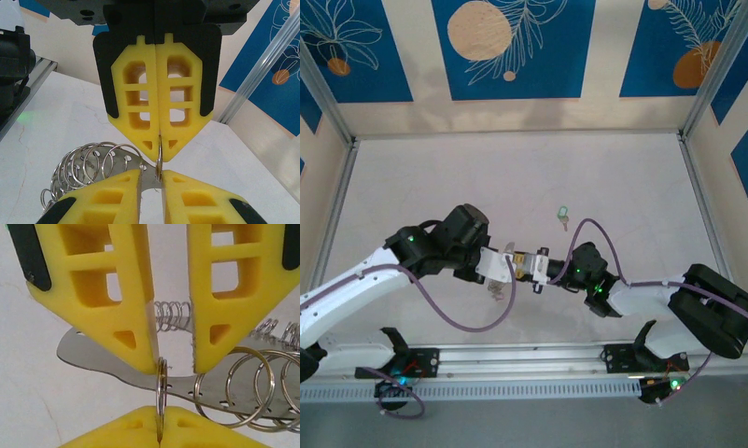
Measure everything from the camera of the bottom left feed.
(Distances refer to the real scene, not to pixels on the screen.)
**Question:** how far between the point at (56, 334) and the point at (136, 367)
Tell me briefly.
**Answer:** approx 0.301 meters

**Question:** Let me know how far beyond the point at (123, 319) the point at (39, 333) sits along the viewing direction. Tell me briefly.
**Answer:** Around 0.305 meters deeper.

**Question:** Can you estimate how far the point at (39, 333) is from the point at (89, 225)? Tell me briefly.
**Answer:** Best guess: 0.333 meters.

**Question:** Let me know the depth of the point at (56, 334). Tell me briefly.
**Answer:** Close to 0.370 meters.

**Question:** The point at (123, 319) to the point at (69, 290), how far? Tell me briefly.
**Answer:** Roughly 0.014 meters.

**Question:** Find the distance between the point at (69, 290) and the camera. Tell me briefly.
**Answer:** Depth: 0.076 meters.

